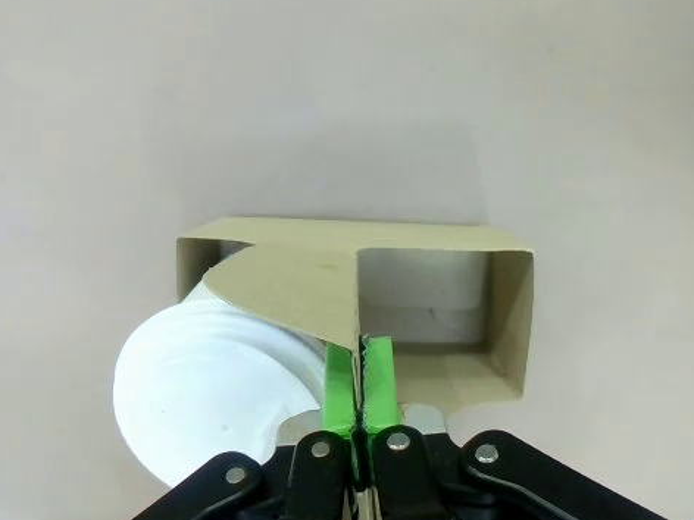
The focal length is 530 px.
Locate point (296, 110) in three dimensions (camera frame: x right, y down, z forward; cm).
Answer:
(-3.3, -9.6, 33.5)

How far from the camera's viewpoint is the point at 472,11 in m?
0.32

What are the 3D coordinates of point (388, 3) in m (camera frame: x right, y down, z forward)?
(0.028, -0.169, 0.323)

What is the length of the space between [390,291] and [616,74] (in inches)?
8.79

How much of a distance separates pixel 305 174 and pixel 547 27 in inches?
7.70

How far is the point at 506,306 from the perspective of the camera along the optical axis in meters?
0.33

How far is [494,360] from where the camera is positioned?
0.34 meters

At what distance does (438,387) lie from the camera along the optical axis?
0.32 metres

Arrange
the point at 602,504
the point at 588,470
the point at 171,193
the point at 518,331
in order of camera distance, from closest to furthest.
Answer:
the point at 602,504 → the point at 518,331 → the point at 171,193 → the point at 588,470

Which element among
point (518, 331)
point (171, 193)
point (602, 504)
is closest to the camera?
point (602, 504)

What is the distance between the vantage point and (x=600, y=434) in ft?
1.22

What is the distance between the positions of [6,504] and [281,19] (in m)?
0.48

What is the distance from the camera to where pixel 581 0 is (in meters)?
0.32

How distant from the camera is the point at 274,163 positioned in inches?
13.42

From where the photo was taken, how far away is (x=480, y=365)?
341 millimetres

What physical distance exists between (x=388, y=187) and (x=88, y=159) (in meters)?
0.21

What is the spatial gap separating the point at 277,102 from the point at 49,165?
0.17 m

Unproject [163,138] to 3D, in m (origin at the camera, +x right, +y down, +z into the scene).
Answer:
(-0.124, -0.081, 0.339)

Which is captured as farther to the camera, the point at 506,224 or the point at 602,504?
the point at 506,224

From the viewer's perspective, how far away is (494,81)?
33.1cm

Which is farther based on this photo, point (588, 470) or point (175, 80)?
point (588, 470)

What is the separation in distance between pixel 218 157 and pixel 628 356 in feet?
1.08

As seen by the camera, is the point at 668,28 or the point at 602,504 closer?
the point at 602,504
